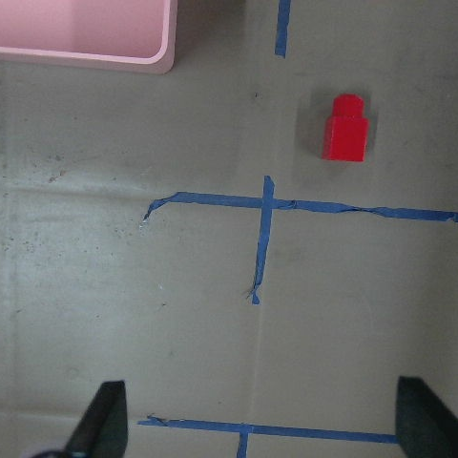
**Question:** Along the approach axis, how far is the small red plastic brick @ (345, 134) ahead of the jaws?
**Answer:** roughly 237 millimetres

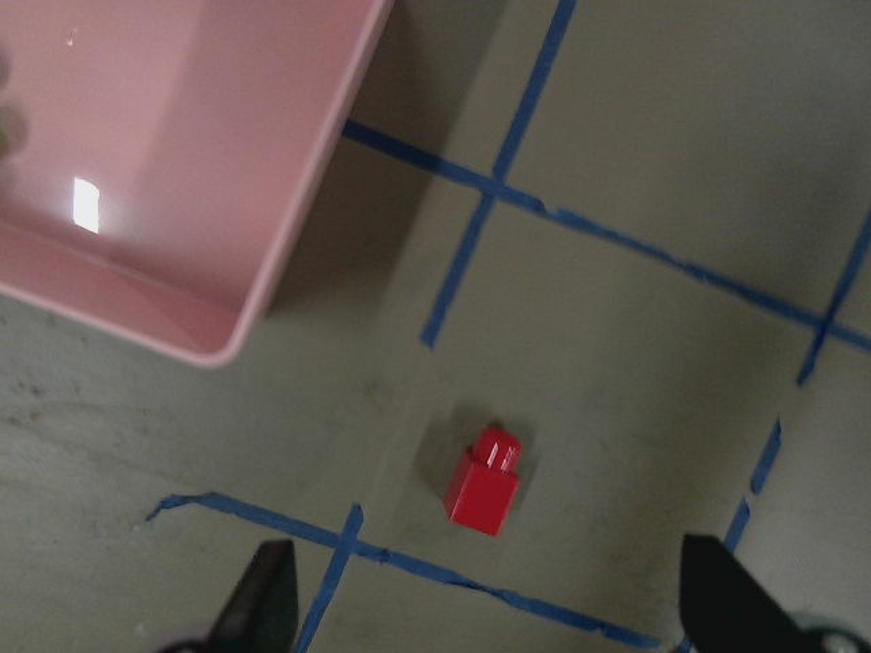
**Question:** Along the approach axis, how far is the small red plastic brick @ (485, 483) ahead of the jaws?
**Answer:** roughly 199 millimetres

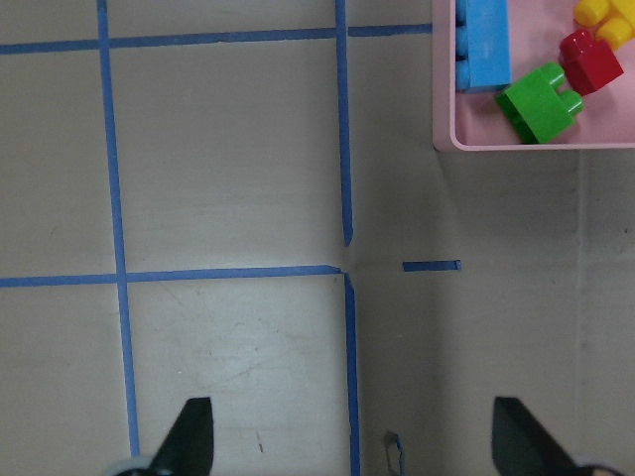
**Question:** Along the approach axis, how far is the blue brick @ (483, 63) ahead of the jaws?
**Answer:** roughly 288 millimetres

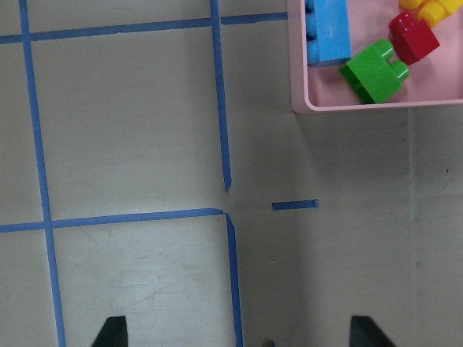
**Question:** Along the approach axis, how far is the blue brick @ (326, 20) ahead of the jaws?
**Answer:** roughly 291 millimetres

